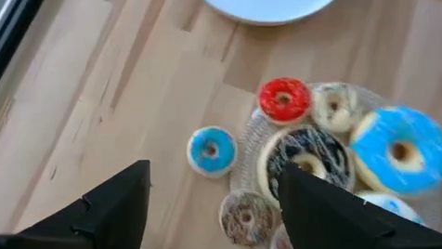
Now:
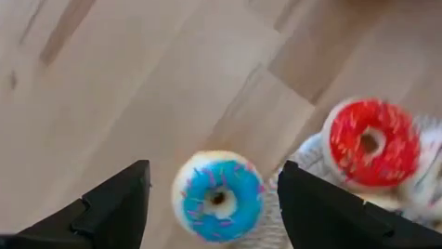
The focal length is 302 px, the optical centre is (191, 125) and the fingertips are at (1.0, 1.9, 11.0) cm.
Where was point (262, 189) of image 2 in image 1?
[232, 138]
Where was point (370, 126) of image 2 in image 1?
[281, 91]
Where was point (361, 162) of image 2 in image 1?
[278, 109]
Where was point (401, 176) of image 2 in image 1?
[302, 110]
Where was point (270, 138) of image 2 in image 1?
[235, 115]
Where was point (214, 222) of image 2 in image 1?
[210, 160]
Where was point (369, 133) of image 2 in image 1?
[282, 95]
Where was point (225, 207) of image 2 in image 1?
[214, 152]
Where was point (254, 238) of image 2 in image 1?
[239, 166]
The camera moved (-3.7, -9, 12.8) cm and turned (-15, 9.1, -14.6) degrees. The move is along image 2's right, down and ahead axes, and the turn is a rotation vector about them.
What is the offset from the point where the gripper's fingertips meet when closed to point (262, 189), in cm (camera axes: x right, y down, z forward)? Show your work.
Match in image 1: (232, 138)
Lens distortion: small
Without the rotation = (232, 138) rotated by (15, -9.1, 14.6) degrees = (190, 63)
Parallax in y = 63 - 189 = -126 px
Pixels from centre = 63 - 125 = -62 px
Depth = (focal length · move down - pixels from centre · move ahead) / parallax = (302 · (-9) - (-62) · 12.8) / (-126) = (-2718 - (-793.6)) / (-126) = -1924.4 / (-126) = 15.3 cm
Right of the camera = (x - centre x) · depth / focal length = (262 - 191) · 15.3 / 302 = 3.6 cm
Down from the camera = (y - centre y) · depth / focal length = (189 - 125) · 15.3 / 302 = 3.2 cm
From the fingertips = (right, down, depth) - fingertips = (3.6, 3.2, 15.3) - (1.0, 1.9, 11.0) = (2.6, 1.3, 4.3) cm
Would closing now pinch that exact spot? no
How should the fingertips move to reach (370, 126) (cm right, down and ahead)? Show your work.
Match in image 1: (281, 91)
Lens distortion: small
Without the rotation = (281, 91) rotated by (15, -9.1, 14.6) degrees = (250, 29)
Parallax in x = 250 - 370 = -120 px
Pixels from centre = 250 - 191 = 59 px
Depth = (focal length · move right - pixels from centre · move ahead) / parallax = (302 · (-3.7) - 59 · 12.8) / (-120) = (-1117.4 - 755.2) / (-120) = -1872.6 / (-120) = 15.6 cm
Right of the camera = (x - centre x) · depth / focal length = (370 - 191) · 15.6 / 302 = 9.2 cm
Down from the camera = (y - centre y) · depth / focal length = (126 - 125) · 15.6 / 302 = 0.1 cm
From the fingertips = (right, down, depth) - fingertips = (9.2, 0.1, 15.6) - (1.0, 1.9, 11.0) = (8.2, -1.8, 4.6) cm
Would closing now pinch that exact spot? no
